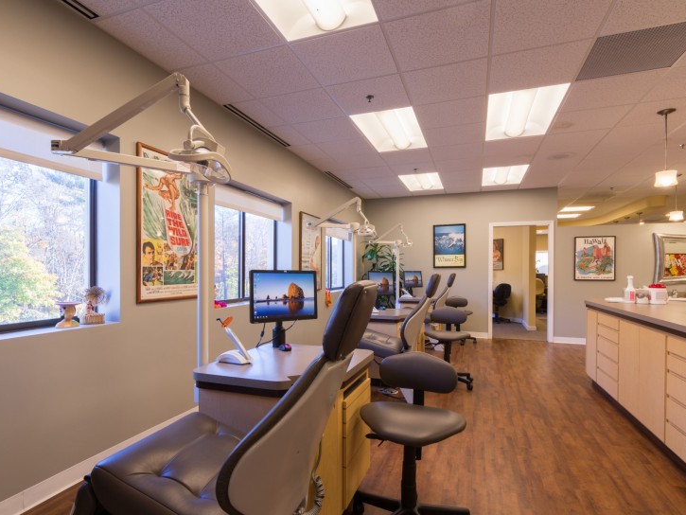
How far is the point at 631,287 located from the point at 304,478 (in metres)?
4.22

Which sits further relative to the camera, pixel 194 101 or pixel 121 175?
pixel 194 101

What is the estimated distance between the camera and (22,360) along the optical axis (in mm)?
1846

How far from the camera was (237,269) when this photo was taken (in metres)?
4.02

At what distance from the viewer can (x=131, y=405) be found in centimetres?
244

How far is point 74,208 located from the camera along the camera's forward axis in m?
2.35

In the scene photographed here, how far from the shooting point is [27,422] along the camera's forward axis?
1859 mm

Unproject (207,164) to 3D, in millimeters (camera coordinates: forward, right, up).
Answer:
(1504, -543, 374)

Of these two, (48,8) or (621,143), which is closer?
(48,8)

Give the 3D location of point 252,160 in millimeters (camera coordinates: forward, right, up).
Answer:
(3893, -940, 1002)

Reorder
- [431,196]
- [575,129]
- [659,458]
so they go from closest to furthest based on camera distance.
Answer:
[659,458], [575,129], [431,196]

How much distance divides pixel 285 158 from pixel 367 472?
3.50 meters

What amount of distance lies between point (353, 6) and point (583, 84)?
1.96m

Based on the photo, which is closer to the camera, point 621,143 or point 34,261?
point 34,261

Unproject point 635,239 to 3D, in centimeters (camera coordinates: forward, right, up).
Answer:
(652, 486, 29)

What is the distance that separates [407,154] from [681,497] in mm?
3882

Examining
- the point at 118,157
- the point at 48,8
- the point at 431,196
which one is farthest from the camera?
the point at 431,196

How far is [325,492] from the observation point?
1.53m

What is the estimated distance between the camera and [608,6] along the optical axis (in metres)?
2.14

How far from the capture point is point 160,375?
105 inches

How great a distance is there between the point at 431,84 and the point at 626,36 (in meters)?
1.21

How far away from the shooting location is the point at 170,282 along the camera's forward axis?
9.05 feet

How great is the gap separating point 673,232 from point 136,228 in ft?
25.4
